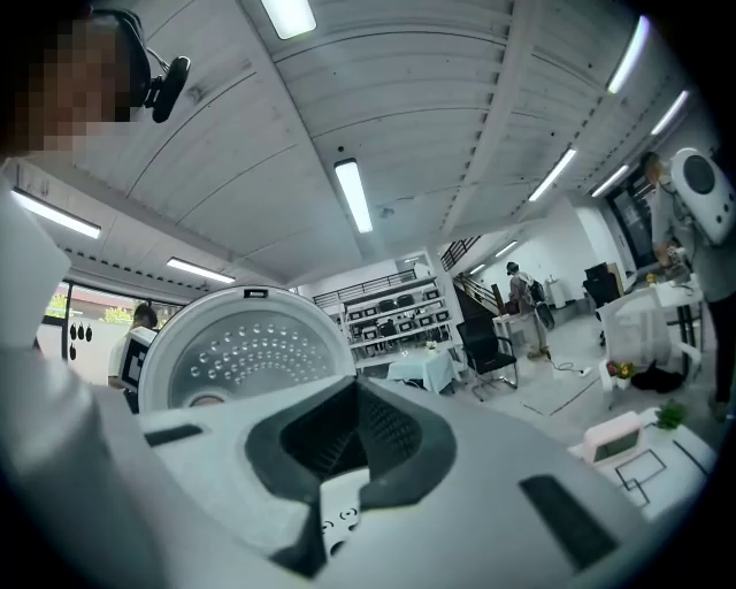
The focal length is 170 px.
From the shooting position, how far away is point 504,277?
13.398 ft

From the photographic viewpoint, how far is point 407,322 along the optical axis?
2.973 m

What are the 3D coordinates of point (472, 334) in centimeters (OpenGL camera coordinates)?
(152.1, -54.1, -206.7)

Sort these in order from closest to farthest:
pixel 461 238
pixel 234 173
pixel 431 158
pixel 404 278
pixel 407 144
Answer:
pixel 234 173 < pixel 407 144 < pixel 431 158 < pixel 461 238 < pixel 404 278

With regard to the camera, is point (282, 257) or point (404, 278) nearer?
point (282, 257)

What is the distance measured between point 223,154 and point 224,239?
1354mm

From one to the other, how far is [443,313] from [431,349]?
0.875m

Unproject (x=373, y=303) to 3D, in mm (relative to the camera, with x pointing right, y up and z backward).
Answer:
(257, -165, -3121)

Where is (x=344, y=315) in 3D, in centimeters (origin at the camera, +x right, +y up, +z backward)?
(-27.3, -41.1, -324.8)

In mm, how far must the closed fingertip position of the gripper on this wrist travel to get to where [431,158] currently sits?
2393

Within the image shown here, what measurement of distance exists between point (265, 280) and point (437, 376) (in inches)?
150.99

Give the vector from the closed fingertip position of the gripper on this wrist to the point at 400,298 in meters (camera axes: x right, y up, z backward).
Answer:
(0.754, -0.028, -2.944)

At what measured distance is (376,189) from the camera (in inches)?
79.20

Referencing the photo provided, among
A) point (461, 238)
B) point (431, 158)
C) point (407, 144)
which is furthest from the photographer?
point (461, 238)

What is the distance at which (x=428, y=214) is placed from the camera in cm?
276.2

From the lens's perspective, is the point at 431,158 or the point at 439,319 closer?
the point at 431,158

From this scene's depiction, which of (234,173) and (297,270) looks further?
(297,270)

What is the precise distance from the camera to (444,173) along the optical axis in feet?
6.165

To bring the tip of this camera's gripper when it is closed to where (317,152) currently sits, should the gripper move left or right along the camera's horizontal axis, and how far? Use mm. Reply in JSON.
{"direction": "left", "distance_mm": 379}

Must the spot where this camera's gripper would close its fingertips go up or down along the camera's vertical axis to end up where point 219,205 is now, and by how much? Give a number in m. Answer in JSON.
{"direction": "up", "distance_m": 1.055}

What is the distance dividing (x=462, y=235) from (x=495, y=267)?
2.128 m

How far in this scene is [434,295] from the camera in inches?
117.64

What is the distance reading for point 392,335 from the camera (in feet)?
9.800

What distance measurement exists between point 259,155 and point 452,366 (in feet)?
10.708

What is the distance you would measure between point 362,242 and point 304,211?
140.8 cm

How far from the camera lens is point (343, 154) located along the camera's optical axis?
1.447 meters

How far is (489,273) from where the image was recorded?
4579 millimetres
